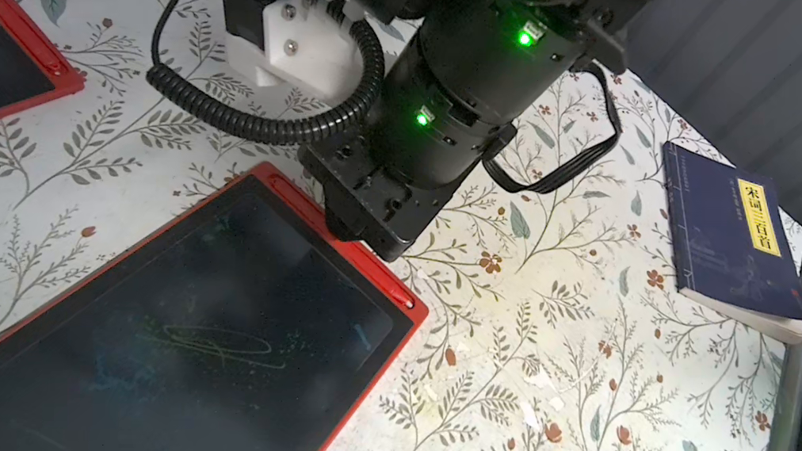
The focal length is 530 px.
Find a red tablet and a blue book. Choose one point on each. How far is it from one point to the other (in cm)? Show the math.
Red tablet: pixel (211, 354), depth ≈ 27.5 cm
Blue book: pixel (735, 265), depth ≈ 50.5 cm
Offset across the image ≈ 38.2 cm
Depth offset = 50.5 - 27.5 = 23.0 cm
Straight-line distance = √(offset across the image² + depth offset²) = √(38.2² + 23.0²) = 44.6 cm
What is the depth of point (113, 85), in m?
0.337
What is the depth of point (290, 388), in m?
0.282
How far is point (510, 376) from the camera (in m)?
0.349
